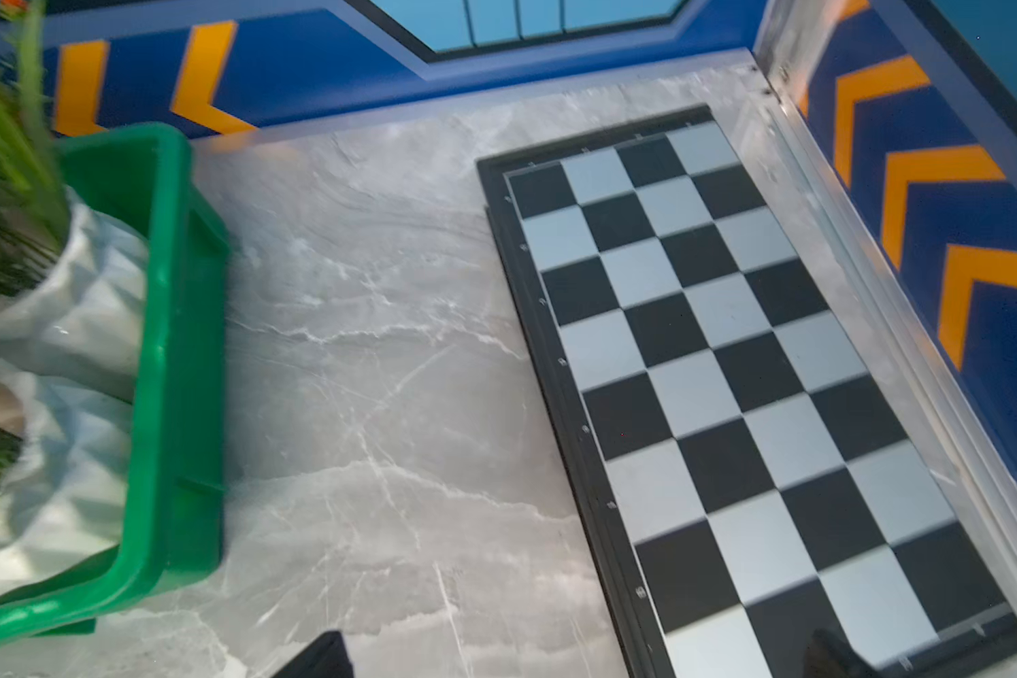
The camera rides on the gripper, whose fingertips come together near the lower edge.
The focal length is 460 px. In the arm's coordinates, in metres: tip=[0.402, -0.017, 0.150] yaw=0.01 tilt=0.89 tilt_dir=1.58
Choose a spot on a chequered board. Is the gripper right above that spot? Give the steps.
Chequered board: pixel (714, 394)
Going straight down, the gripper lands at: (577, 637)
Error right in the image ≈ 0.067 m
Error up in the image ≈ 0.102 m
Image right, in the arm's axes = (cos(yaw), sin(yaw)) = (cos(0.01), sin(0.01)) = (1.000, 0.010)
Image up, in the arm's axes = (-sin(yaw), cos(yaw)) = (-0.010, 1.000)
Move = error right · image right + error up · image up = 0.067 · (1.000, 0.010) + 0.102 · (-0.010, 1.000) = (0.066, 0.103) m
Goal = tip + move = (0.402, -0.017) + (0.066, 0.103) = (0.468, 0.086) m
Distance to move = √(0.066² + 0.103²) = 0.122 m
Lined up (within 0.02 m)? 0.122 ≥ 0.02, so no
